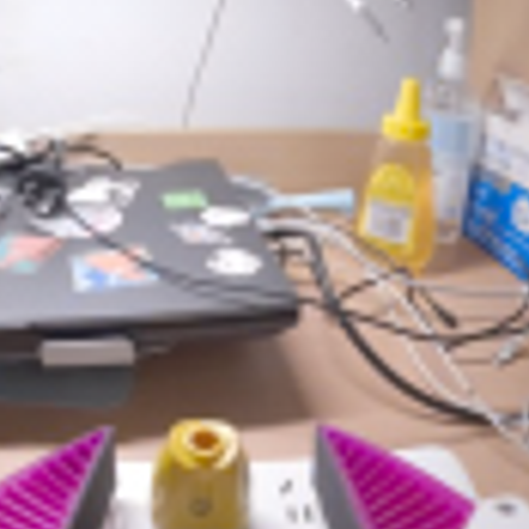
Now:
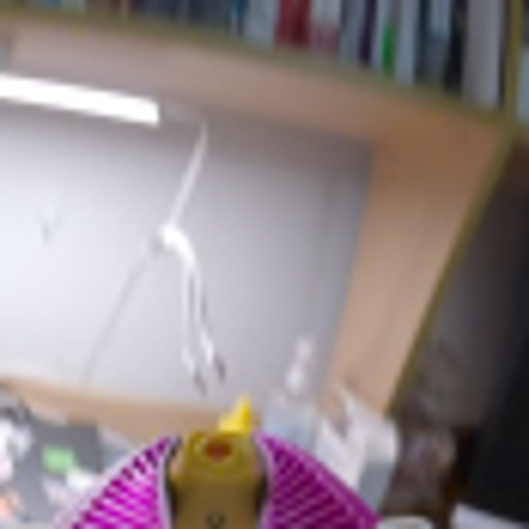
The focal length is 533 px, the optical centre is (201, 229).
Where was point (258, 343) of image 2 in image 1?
[369, 69]
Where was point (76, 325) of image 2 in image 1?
[157, 77]
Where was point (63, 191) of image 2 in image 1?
out of view
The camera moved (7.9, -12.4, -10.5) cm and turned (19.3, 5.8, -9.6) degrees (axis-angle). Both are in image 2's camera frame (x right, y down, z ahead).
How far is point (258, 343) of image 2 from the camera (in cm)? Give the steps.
In image 1: (369, 69)
Lens distortion: too large to triangulate
Depth ≈ 82.3 cm
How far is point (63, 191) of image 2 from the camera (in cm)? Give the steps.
In image 1: out of view, so can't triangulate
Depth ≈ 75.4 cm
